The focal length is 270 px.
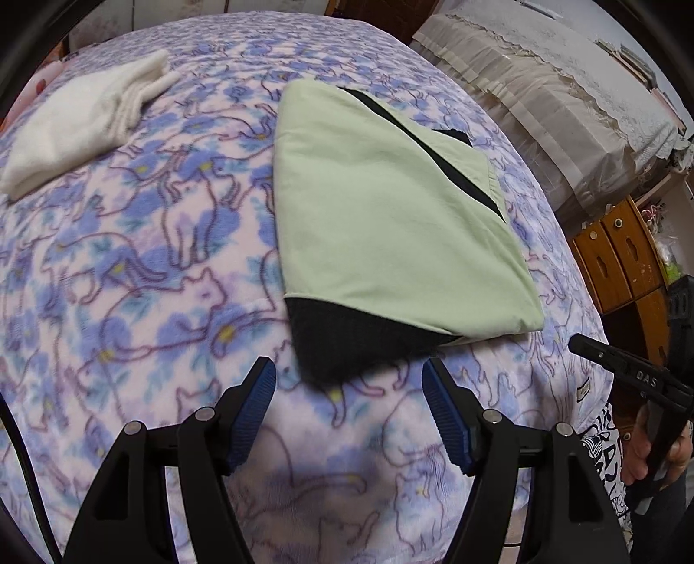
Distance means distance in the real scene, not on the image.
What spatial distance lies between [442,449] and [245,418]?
18.3 cm

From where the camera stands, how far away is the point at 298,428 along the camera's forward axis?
16.6 cm

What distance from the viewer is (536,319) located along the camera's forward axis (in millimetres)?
235

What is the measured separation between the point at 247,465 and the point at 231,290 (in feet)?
0.425

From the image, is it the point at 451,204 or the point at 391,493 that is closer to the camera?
the point at 391,493

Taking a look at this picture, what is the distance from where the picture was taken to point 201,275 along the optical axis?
18.9 centimetres

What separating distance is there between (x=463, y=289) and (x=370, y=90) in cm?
38.6

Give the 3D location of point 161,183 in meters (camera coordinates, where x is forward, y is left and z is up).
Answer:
(0.205, 0.185, 0.111)

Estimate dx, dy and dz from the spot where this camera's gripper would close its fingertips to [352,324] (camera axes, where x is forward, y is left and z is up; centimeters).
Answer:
(3.8, -0.5, 1.5)

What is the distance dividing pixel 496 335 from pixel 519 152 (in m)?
1.058

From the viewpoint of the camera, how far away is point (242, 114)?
274 millimetres

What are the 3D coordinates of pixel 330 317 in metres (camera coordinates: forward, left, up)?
(0.167, 0.009, -0.015)

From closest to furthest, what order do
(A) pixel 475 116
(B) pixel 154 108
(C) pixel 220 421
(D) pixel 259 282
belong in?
1. (C) pixel 220 421
2. (D) pixel 259 282
3. (B) pixel 154 108
4. (A) pixel 475 116

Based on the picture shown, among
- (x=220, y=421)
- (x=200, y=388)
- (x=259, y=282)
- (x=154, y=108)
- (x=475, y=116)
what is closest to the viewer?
(x=220, y=421)

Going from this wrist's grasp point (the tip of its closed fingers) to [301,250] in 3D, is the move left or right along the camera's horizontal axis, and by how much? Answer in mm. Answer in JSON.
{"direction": "left", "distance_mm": 31}

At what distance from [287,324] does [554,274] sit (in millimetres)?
391

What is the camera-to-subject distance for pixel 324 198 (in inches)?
7.77

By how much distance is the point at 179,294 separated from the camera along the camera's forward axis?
0.583 ft

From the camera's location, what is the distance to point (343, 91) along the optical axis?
250 mm

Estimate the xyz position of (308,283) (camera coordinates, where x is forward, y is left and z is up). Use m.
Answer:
(0.175, 0.024, 0.007)

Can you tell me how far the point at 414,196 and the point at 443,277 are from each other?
3.23 inches

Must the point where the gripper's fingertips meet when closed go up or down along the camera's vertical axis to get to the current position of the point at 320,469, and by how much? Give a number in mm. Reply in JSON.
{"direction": "down", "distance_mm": 89}

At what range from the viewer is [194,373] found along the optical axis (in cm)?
15.9

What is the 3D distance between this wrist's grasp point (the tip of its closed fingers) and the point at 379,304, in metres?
0.060

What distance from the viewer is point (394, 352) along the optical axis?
0.580ft

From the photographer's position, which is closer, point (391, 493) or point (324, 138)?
point (391, 493)
